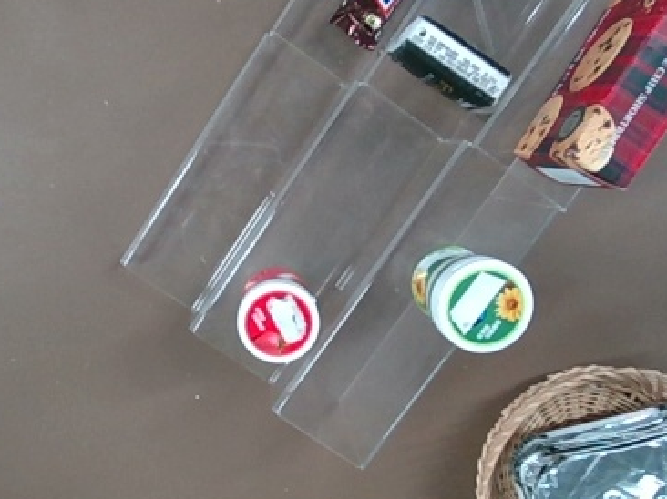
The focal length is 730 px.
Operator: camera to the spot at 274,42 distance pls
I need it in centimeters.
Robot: About 59.1 centimeters.
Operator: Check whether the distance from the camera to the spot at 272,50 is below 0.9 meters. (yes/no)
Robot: Yes.
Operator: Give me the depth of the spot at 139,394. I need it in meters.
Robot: The camera is 0.618 meters from the spot at 139,394.
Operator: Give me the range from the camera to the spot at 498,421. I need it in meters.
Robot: Approximately 0.630 meters.
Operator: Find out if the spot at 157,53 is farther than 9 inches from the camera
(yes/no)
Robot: Yes.
